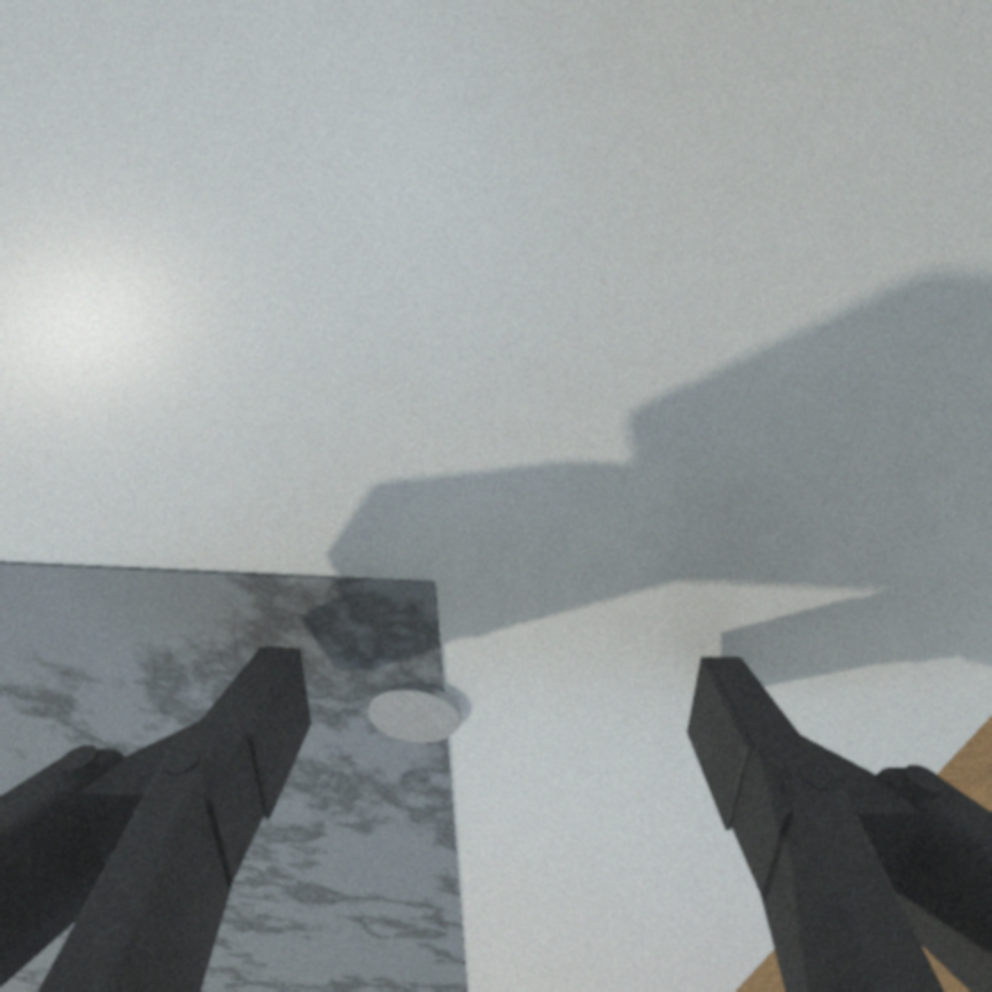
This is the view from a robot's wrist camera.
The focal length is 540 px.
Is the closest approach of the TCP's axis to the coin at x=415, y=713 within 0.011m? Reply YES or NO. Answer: NO
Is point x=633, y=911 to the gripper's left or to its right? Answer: Right
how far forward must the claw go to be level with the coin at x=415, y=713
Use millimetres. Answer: About 11mm
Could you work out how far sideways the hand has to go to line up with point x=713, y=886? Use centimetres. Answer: 7.3cm right
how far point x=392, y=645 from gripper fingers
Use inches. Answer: About 1.0in
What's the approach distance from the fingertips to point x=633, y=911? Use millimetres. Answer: About 43mm
